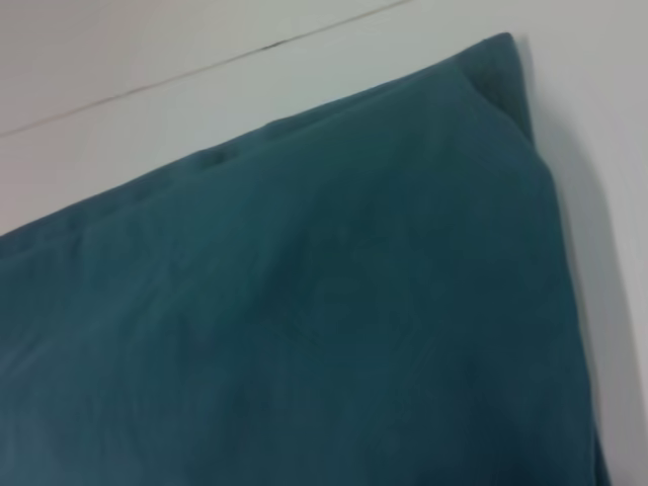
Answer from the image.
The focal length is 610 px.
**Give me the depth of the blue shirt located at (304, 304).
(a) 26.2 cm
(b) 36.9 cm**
(a)

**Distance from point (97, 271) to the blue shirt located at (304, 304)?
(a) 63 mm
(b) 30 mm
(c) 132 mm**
(c)

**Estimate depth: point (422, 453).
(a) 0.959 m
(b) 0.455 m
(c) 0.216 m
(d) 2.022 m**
(c)

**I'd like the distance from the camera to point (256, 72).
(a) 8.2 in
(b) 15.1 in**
(b)

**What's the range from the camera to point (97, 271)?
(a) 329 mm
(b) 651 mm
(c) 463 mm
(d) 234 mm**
(a)

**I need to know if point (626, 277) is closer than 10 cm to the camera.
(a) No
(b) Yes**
(a)

